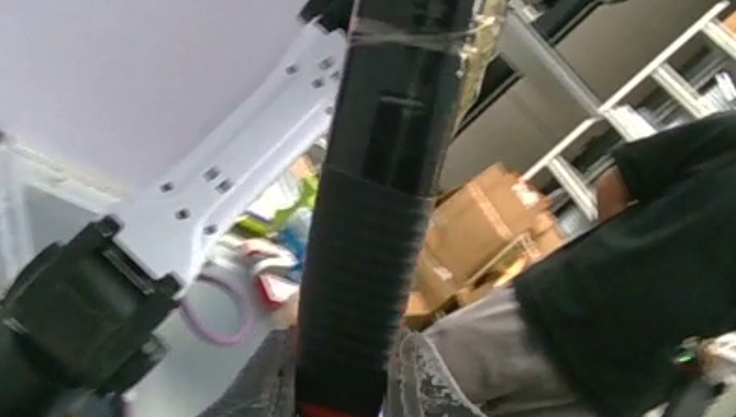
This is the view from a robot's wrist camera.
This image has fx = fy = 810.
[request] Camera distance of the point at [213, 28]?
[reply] 0.754 m
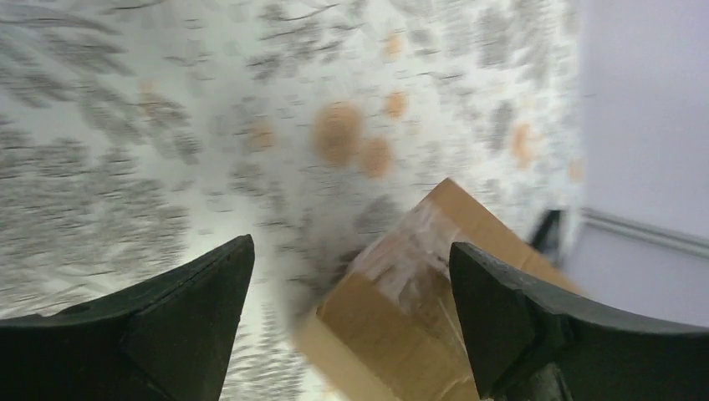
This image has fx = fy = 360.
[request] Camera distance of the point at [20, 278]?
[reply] 0.128 m
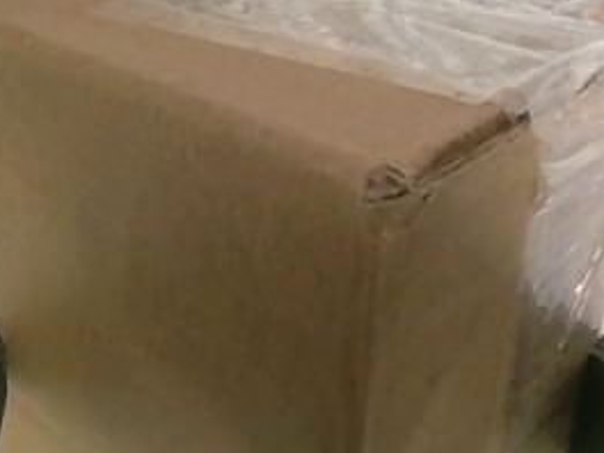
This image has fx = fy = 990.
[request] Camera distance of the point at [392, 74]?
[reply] 0.106 m
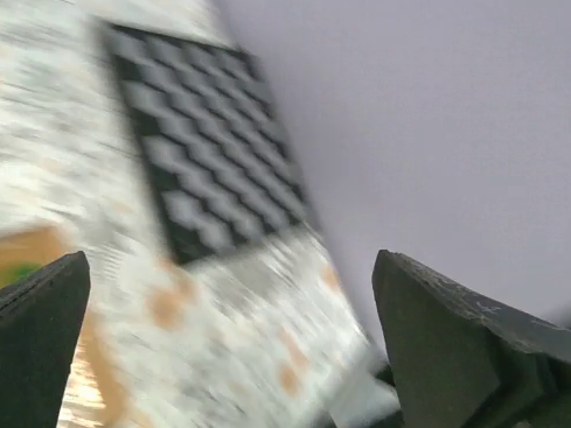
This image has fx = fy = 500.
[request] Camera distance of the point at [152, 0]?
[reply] 0.700 m
